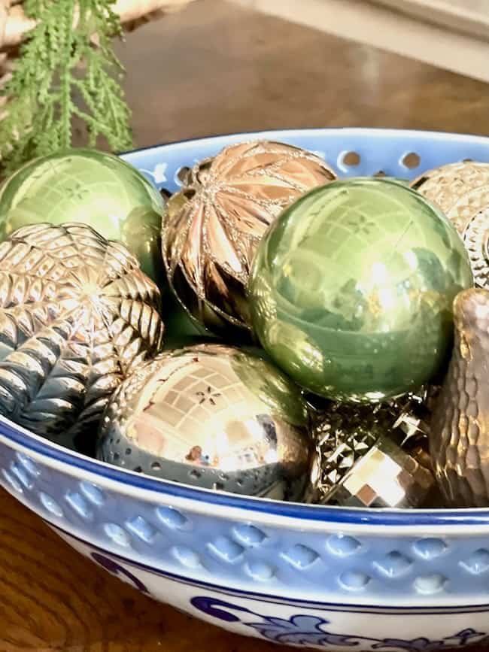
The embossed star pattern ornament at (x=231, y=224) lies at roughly 53.8 centimeters from the camera.
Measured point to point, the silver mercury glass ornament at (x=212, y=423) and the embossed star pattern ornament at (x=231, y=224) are 10.3 centimeters apart.
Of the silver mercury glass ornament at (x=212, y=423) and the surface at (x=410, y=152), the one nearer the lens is the silver mercury glass ornament at (x=212, y=423).
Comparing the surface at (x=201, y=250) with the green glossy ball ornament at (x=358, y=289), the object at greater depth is the surface at (x=201, y=250).
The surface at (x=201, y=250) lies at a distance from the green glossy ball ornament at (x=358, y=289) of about 9.3 centimeters.
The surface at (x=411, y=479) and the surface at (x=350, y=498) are 2.4 centimeters apart.
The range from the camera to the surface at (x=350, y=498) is 47.6 centimeters.
